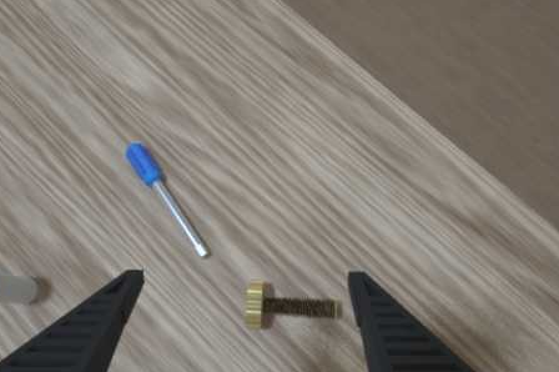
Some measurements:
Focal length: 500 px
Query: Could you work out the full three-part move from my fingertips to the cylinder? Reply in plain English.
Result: Move 193 millimeters to the left, 118 millimeters down and 167 millimeters forward.
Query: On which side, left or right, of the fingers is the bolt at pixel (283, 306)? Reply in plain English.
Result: It's right for the bolt at pixel (283, 306).
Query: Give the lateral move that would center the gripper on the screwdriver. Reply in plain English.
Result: Around 96 millimeters to the left.
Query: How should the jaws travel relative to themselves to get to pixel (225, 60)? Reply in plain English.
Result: 39 millimeters to the left, 19 millimeters up and 348 millimeters forward, gripper frame.
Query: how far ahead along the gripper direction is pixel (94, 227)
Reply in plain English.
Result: 248 millimeters more.
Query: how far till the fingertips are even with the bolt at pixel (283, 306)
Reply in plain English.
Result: About 186 millimeters, forward only.
